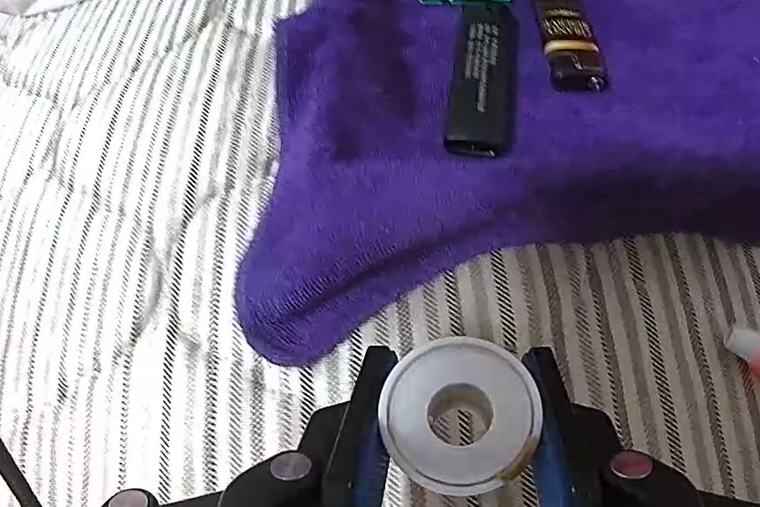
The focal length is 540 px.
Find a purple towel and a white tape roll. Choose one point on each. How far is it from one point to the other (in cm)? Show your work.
Purple towel: at (723, 128), depth ~ 20.6 cm
White tape roll: at (449, 375), depth ~ 9.8 cm
Difference in the image plane ~ 13.3 cm
Depth difference = 20.6 - 9.8 = 10.8 cm
Distance = sqrt(difference in the image plane**2 + depth difference**2) = sqrt(13.3**2 + 10.8**2) = 17.1 cm
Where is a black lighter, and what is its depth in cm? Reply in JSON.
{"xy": [566, 36], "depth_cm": 21.2}
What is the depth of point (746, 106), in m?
0.21
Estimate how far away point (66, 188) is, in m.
0.19
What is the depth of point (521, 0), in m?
0.24
